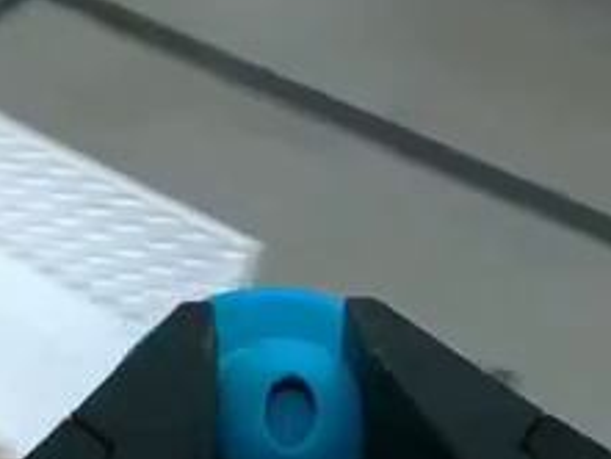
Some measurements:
### The spot at (103, 358) further away than the spot at (189, 51)? Yes or no?
no

### What's the z-distance of the spot at (1, 9) from the camera? Use m. Leave out the unit.
2.09

### Tell me how far it is between the spot at (532, 269) and the spot at (396, 203). Use m. Leave out the unit.
0.28

